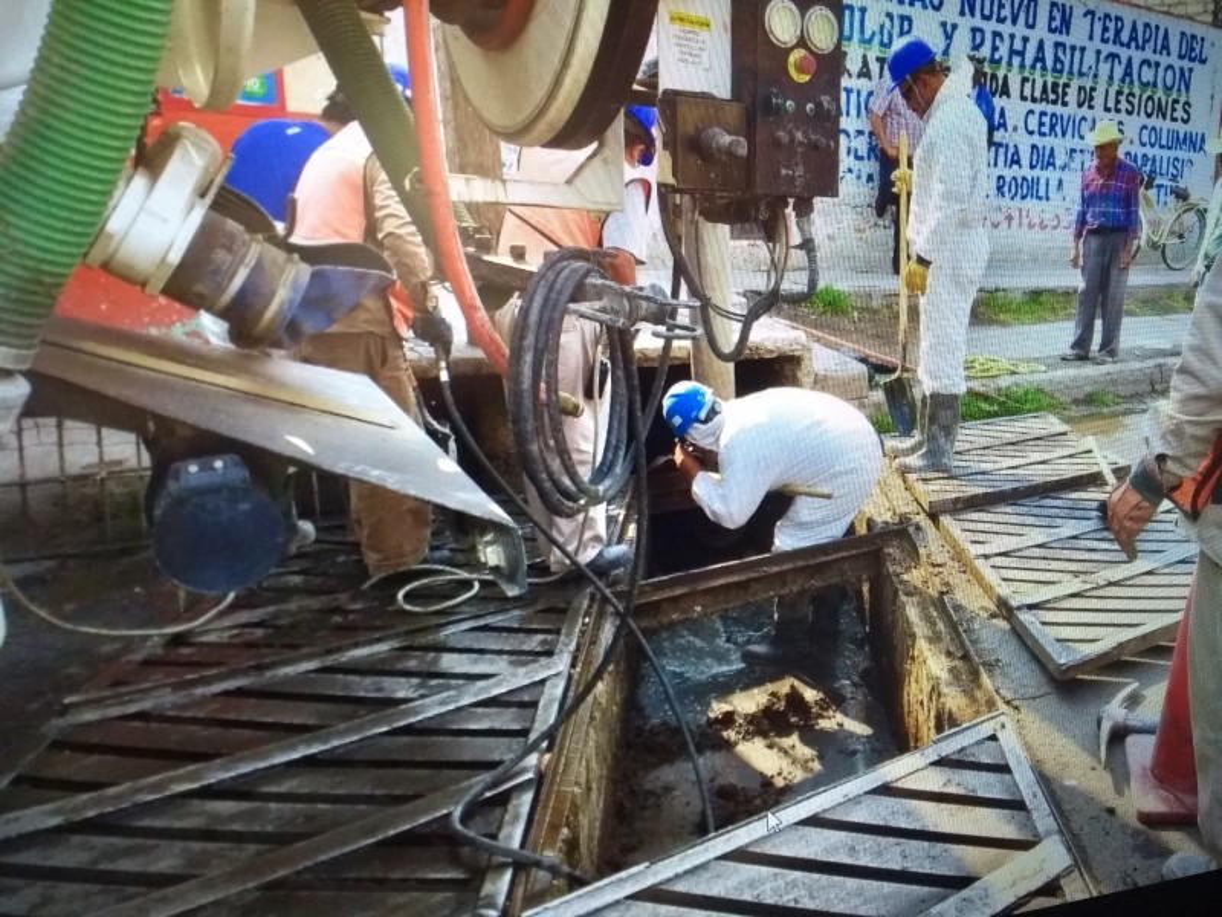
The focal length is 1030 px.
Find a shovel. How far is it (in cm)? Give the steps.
Position in the image: (897, 379)
Endpoints: (903, 132), (903, 434)
Size in pixels = 434 - 132 = 302 px
Real size ≈ 126.8 cm
Depth = focal length × real size / size in pixels = 1030 × 126.8 / 302 = 432.5 cm
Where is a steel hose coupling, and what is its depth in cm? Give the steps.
Position in the image: (223, 249)
Endpoints: (116, 194), (345, 314)
Size in pixels = √((345 - 116)² + (314 - 194)²) = 259 px
Real size ≈ 48.0 cm
Depth = focal length × real size / size in pixels = 1030 × 48.0 / 259 = 190.9 cm
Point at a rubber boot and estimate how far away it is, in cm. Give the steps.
Position in the image: (937, 437)
Endpoints: (921, 473), (955, 395)
Size in pixels = √((955 - 921)² + (473 - 395)²) = 85 px
Real size ≈ 33.4 cm
Depth = focal length × real size / size in pixels = 1030 × 33.4 / 85 = 404.7 cm
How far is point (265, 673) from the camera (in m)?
3.111
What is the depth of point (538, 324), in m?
2.369
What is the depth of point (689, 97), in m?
2.646
